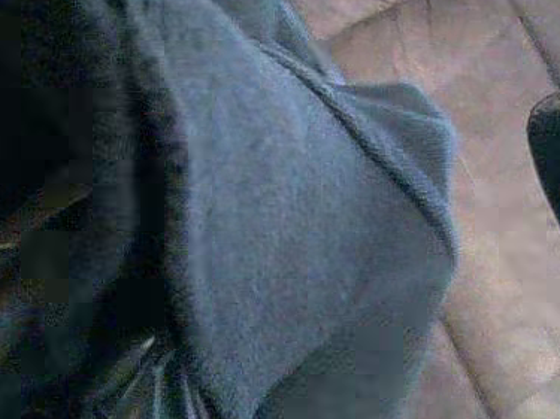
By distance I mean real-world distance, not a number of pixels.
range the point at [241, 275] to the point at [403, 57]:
81.9 cm.
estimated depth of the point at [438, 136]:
10.2 cm.
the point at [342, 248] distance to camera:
7.9 cm.
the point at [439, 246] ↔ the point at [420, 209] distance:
0.8 cm.
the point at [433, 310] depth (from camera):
9.7 cm.
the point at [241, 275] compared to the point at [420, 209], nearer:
The point at [241, 275].
